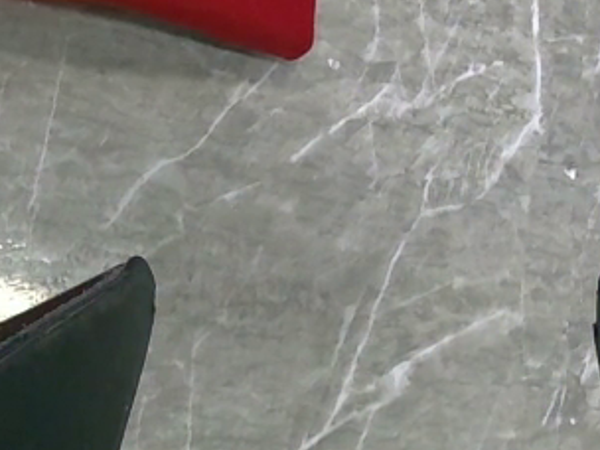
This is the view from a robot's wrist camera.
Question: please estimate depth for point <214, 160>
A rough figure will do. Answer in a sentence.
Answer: That's 407mm.

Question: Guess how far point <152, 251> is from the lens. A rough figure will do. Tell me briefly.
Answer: 387mm or so.

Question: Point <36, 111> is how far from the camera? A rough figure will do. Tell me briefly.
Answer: Estimated at 380mm.

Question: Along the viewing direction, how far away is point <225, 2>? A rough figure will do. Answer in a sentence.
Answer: It's 363mm away.

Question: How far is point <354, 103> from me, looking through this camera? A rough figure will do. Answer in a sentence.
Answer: The depth is 444mm.

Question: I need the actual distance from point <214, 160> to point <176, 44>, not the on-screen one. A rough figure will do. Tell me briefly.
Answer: Approximately 65mm.

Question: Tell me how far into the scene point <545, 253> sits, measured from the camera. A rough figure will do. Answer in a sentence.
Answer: Its depth is about 472mm.

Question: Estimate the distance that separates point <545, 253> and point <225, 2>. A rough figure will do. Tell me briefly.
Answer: About 250mm.

